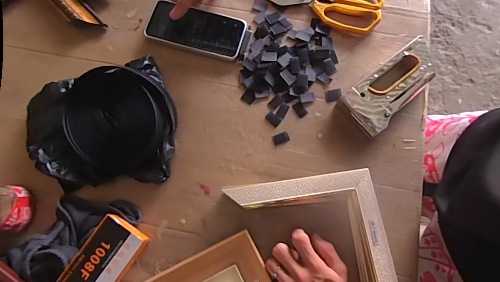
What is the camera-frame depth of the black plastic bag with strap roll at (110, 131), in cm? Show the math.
Opposite edges: (26, 123), (177, 123)
Physical size across the line of sight ≈ 22.1 cm
Size in the image = 177 - 26 = 151 px
Focal length ≈ 310 px
Depth = focal length * physical size / size in the image = 310 * 22.1 / 151 = 45.4 cm
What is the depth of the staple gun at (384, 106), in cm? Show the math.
Opposite edges: (344, 111), (428, 45)
Physical size across the line of sight ≈ 16.8 cm
Size in the image = sqrt((428 - 344)^2 + (111 - 45)^2) = 107 px
Depth = focal length * physical size / size in the image = 310 * 16.8 / 107 = 48.7 cm
